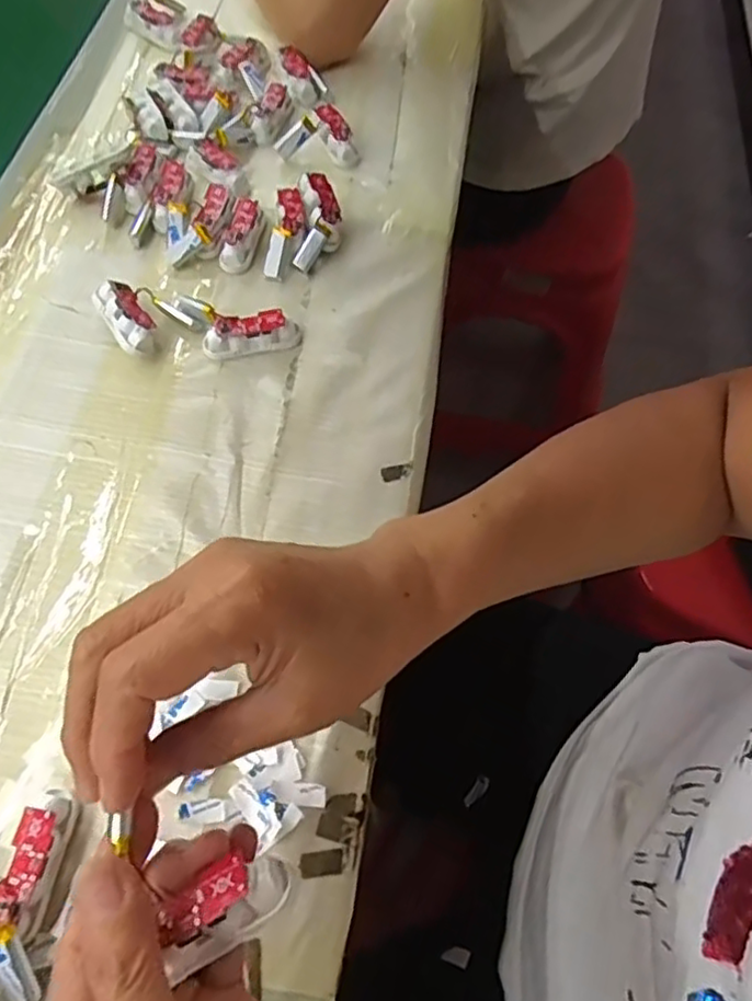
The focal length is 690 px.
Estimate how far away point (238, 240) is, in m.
0.479
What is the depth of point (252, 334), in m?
0.441
